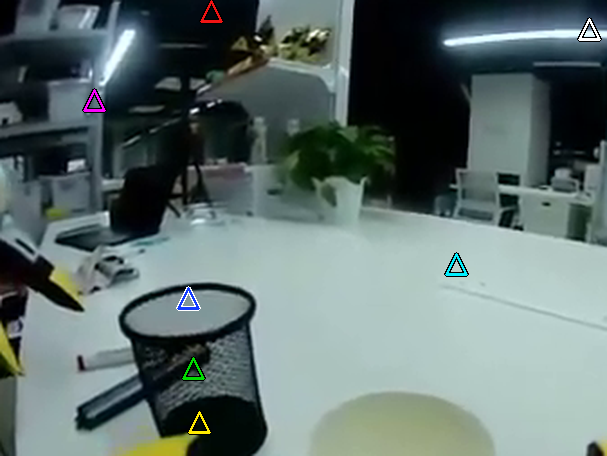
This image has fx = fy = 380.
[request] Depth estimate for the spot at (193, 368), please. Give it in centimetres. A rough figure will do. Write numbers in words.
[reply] nineteen centimetres
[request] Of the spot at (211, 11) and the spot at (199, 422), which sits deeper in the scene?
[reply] the spot at (211, 11)
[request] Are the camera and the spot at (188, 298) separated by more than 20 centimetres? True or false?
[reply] true
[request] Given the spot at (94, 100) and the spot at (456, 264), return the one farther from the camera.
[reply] the spot at (94, 100)
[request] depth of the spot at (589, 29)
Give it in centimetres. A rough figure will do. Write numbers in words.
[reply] two hundred fifty-eight centimetres
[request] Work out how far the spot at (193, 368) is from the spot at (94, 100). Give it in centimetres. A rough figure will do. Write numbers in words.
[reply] two hundred forty-one centimetres
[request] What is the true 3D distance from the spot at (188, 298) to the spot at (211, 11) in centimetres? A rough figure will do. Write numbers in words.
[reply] four hundred forty-nine centimetres
